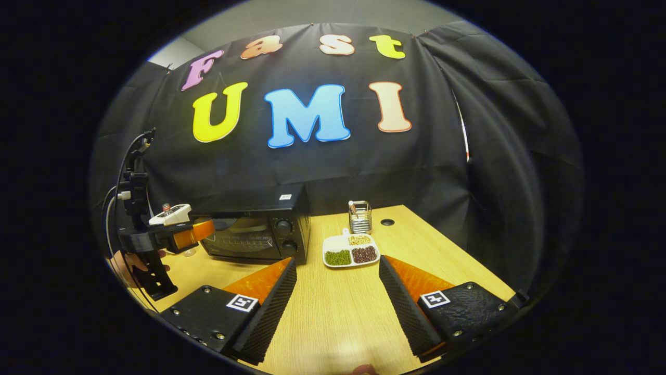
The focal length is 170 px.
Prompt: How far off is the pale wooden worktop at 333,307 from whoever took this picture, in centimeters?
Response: Along the camera's viewing axis, the pale wooden worktop at 333,307 is 25.0 cm out.

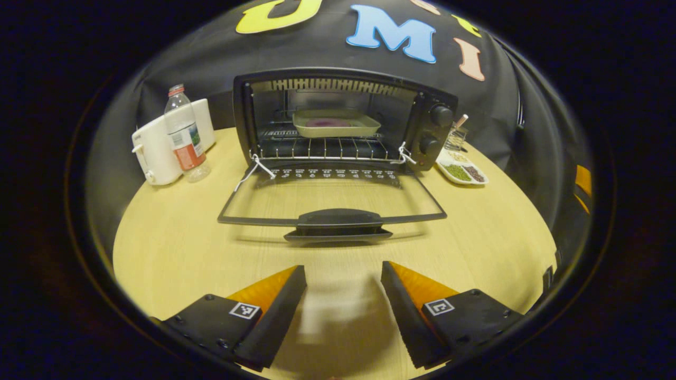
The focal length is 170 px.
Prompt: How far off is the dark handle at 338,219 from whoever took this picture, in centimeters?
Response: Along the camera's viewing axis, the dark handle at 338,219 is 17.2 cm out.

